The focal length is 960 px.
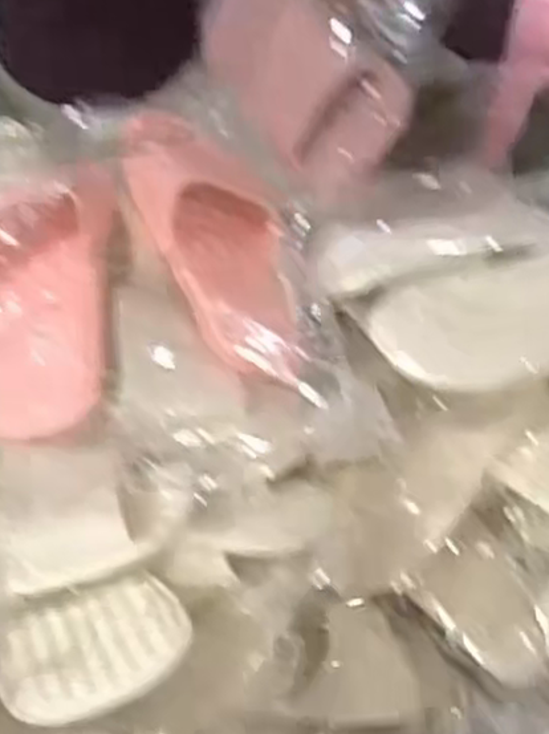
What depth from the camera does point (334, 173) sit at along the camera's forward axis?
0.696m

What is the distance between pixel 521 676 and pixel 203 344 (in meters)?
0.307

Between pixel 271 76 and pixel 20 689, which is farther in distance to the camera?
pixel 271 76

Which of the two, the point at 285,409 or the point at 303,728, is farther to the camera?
the point at 285,409

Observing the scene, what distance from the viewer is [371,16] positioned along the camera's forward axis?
70.3 cm

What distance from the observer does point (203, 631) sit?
1.856ft

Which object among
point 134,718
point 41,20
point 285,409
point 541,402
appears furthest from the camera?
point 41,20

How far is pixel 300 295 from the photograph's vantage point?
0.682m

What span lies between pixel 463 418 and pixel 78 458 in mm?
285

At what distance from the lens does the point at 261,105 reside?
0.735 meters

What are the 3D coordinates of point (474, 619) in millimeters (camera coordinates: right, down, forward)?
(137, 173, 642)

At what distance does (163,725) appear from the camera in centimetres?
55.5

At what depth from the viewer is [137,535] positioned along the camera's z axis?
536 mm

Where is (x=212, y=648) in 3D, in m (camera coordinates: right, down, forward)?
(-0.038, 0.171, 0.568)

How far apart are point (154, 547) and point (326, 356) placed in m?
0.171

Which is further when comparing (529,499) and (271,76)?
(271,76)

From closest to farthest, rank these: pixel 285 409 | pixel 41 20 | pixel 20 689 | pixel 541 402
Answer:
1. pixel 20 689
2. pixel 285 409
3. pixel 541 402
4. pixel 41 20

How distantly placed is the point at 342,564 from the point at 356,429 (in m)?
0.088

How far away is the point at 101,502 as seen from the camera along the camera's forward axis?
21.14 inches

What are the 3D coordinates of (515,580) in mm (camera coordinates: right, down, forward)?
(166, 147, 647)

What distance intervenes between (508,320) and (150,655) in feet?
1.258

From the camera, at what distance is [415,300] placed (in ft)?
2.296

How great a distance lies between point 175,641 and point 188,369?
221 millimetres
